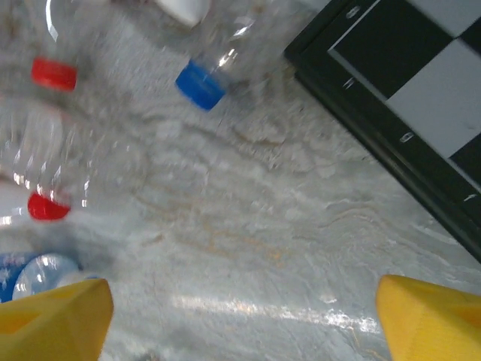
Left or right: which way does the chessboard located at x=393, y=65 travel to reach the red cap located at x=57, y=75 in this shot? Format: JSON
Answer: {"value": "left"}
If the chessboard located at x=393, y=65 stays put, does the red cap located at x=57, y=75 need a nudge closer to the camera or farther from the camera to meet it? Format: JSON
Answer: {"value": "closer"}
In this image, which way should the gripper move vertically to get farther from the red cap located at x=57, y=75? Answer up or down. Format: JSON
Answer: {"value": "down"}
